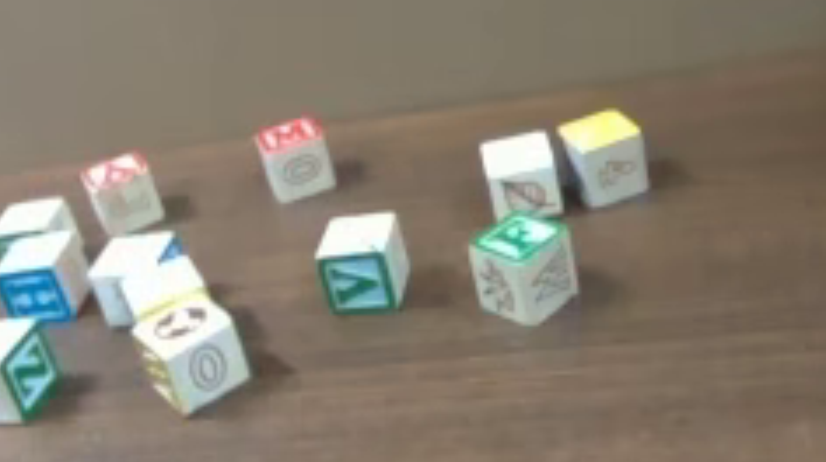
Left/right direction to push the football cube at x=519, y=253 to the pale cube at x=194, y=344: left.
The vertical direction in the picture that takes the football cube at x=519, y=253 to the pale cube at x=194, y=344 is down.
